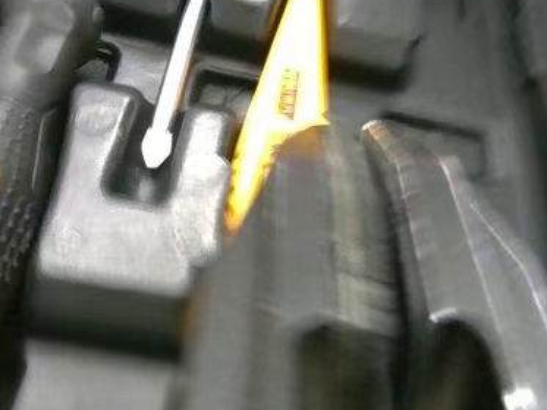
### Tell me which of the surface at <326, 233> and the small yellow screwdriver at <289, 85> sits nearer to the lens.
surface at <326, 233>

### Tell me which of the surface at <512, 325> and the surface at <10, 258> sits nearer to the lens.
surface at <512, 325>

